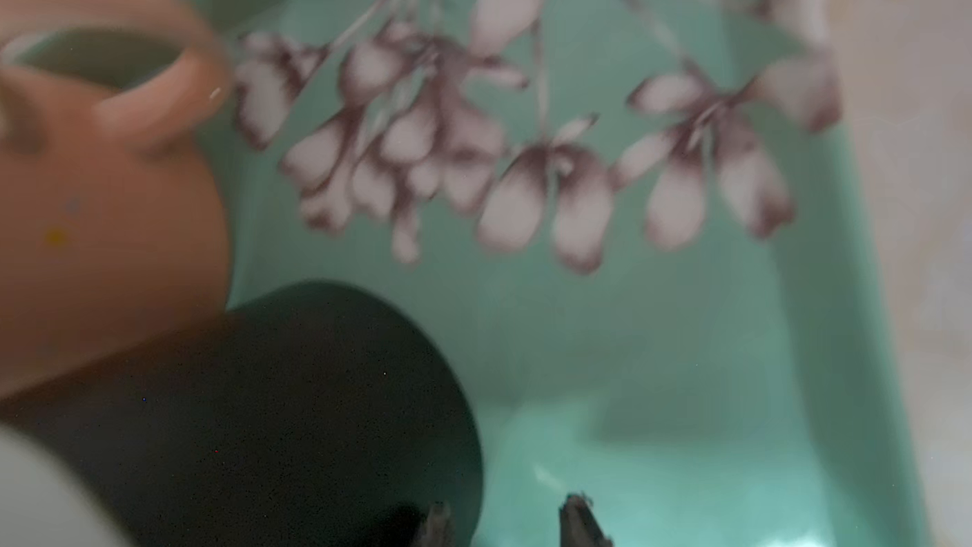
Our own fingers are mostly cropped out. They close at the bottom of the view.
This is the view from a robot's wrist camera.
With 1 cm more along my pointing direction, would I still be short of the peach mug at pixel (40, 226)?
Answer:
yes
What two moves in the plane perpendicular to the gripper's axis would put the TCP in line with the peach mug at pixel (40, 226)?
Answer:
It's 9.4 cm left and 5.3 cm up.
